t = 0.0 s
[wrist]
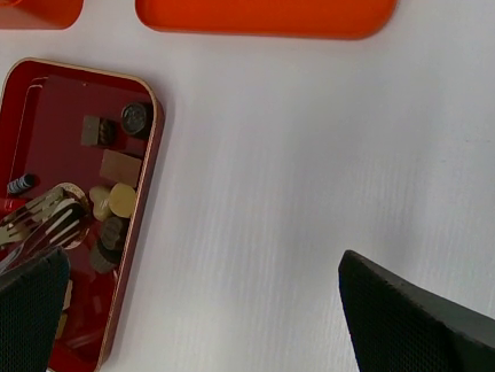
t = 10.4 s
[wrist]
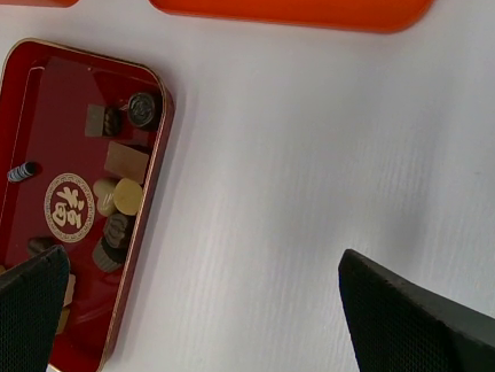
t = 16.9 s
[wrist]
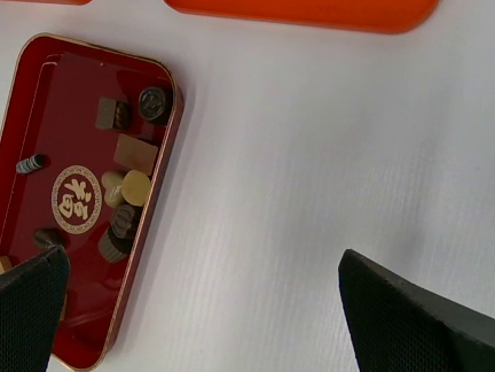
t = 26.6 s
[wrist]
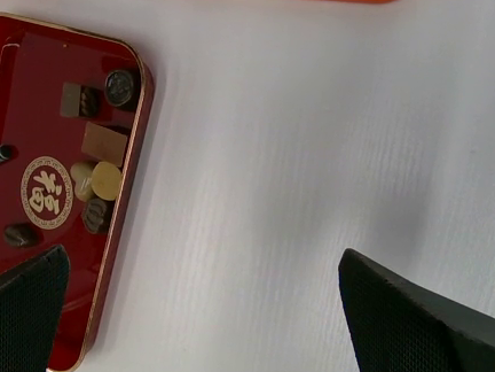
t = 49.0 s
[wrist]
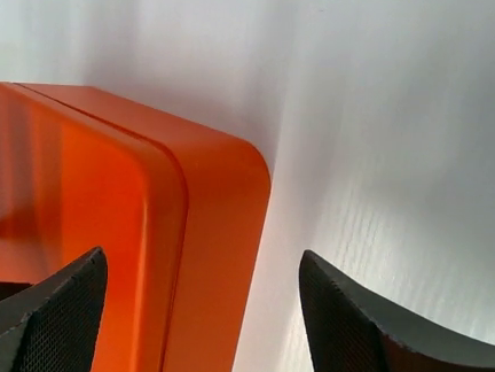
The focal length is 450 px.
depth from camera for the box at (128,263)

0.172 m

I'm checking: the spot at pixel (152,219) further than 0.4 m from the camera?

no

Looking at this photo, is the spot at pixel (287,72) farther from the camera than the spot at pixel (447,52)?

yes

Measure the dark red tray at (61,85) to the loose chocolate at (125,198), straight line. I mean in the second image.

0.120 m

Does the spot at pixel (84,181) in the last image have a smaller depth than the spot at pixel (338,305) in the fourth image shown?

yes

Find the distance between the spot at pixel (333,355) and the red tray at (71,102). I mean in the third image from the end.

0.275 m

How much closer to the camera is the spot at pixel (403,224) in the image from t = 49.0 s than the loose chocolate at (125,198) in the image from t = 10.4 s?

0.136 m

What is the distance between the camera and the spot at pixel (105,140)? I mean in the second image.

0.332 m

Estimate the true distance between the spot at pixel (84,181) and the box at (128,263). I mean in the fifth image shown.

0.044 m

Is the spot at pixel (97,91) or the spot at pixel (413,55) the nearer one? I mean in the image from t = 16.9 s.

the spot at pixel (413,55)

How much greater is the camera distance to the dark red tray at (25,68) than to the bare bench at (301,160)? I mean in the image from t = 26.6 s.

0.079 m

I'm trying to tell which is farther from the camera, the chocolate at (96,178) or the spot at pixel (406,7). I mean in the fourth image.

the chocolate at (96,178)

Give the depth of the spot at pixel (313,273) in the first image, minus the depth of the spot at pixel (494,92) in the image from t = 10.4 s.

0.049 m

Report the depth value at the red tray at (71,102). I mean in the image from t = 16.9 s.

0.361 m

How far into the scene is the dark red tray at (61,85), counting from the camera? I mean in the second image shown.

0.351 m

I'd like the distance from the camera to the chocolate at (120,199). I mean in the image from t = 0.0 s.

0.321 m

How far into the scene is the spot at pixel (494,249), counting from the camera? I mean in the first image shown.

0.245 m

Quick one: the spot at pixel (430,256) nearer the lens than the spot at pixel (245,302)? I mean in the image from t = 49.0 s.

yes

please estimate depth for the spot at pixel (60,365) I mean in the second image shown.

0.331 m

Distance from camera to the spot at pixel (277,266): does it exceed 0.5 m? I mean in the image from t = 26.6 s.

no

